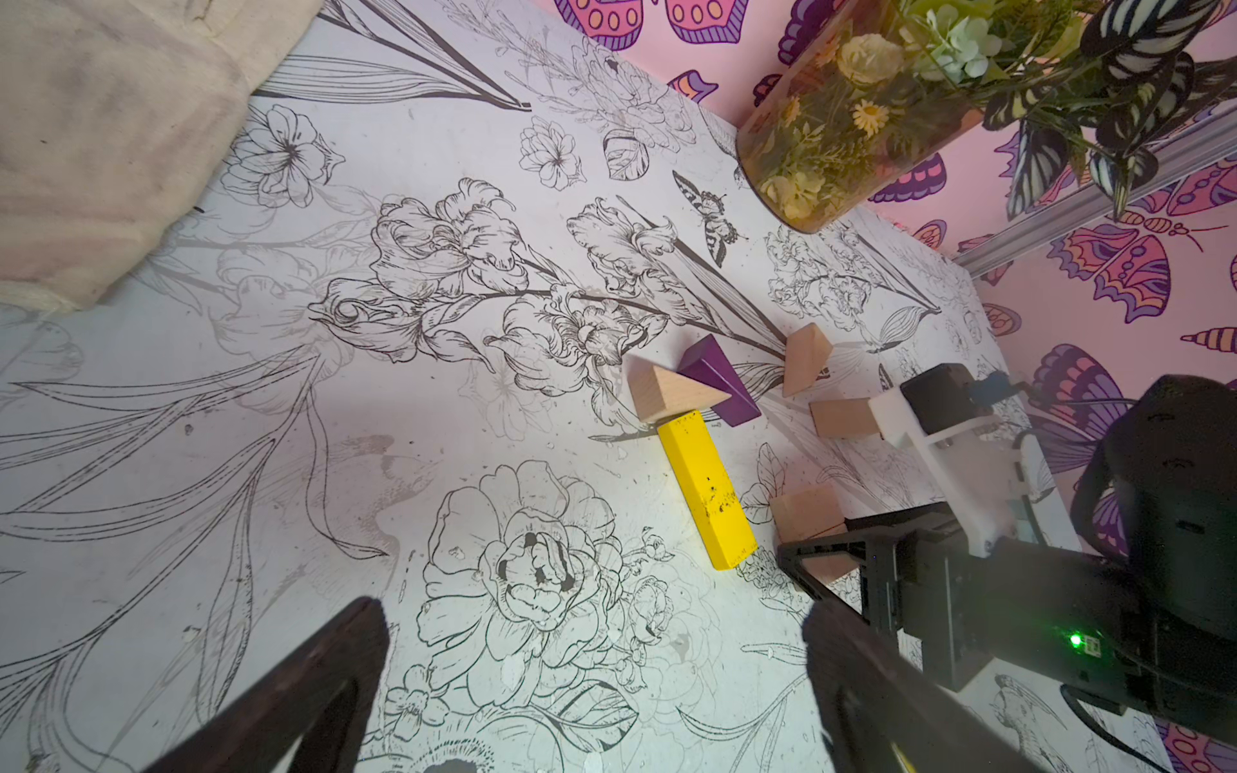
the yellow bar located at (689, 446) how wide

roughly 33 millimeters

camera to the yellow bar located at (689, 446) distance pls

About 278 millimeters.

